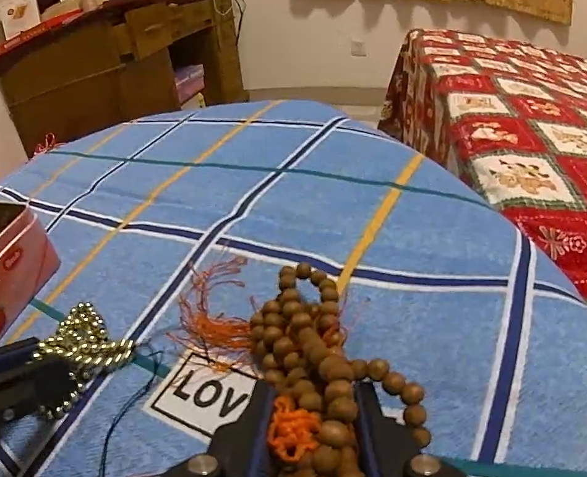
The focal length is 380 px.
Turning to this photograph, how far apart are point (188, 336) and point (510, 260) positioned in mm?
150

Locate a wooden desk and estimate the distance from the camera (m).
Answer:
(117, 61), 0.980 m

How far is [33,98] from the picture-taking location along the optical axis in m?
1.07

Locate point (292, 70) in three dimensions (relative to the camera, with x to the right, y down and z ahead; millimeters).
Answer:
(-15, -983, 2064)

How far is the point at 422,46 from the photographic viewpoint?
0.75 meters

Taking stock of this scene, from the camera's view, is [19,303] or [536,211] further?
[536,211]

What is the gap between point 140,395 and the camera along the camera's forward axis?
0.14 m

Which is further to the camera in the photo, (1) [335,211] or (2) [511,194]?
(2) [511,194]

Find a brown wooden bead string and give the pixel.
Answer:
(309,346)

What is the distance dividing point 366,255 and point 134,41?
113.6cm

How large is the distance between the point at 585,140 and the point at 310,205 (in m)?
0.32

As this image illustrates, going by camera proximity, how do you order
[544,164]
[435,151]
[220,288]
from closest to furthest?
[220,288], [544,164], [435,151]

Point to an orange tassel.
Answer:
[210, 327]

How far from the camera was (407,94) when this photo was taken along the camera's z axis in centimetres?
103.2

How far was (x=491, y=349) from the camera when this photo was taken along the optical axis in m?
0.12

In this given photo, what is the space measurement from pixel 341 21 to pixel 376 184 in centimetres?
198.3

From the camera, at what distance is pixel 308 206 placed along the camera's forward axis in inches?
8.54

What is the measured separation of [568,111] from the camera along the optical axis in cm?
37.8

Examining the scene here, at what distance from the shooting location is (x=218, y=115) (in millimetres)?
365

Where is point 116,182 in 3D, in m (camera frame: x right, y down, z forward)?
(-0.145, -0.050, 0.288)
